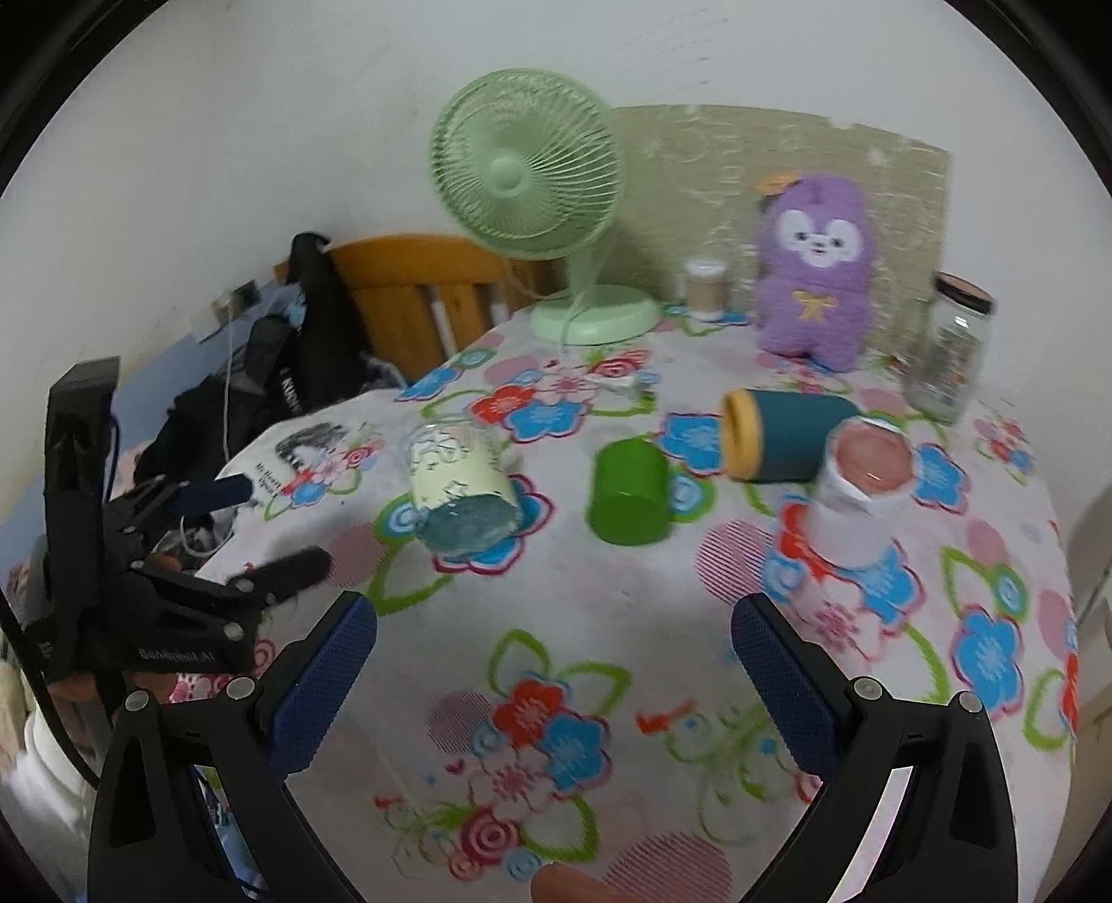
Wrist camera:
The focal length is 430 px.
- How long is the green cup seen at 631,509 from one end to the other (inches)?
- 2.6 inches.
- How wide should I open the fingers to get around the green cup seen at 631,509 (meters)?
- 0.045 meters.
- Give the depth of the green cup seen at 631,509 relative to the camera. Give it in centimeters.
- 24.6 centimeters.
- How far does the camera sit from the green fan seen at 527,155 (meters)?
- 0.318 meters.
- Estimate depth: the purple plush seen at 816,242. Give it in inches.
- 13.2 inches.
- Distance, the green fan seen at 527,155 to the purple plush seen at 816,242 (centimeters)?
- 30.4 centimeters.
